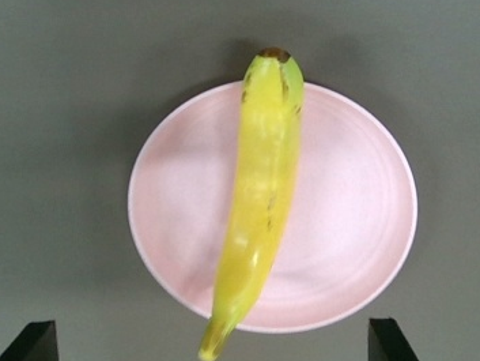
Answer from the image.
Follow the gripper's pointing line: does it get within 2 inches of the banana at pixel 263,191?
Yes.
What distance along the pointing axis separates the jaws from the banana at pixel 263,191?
0.151 meters.
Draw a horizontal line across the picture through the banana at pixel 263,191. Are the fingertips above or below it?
Below.
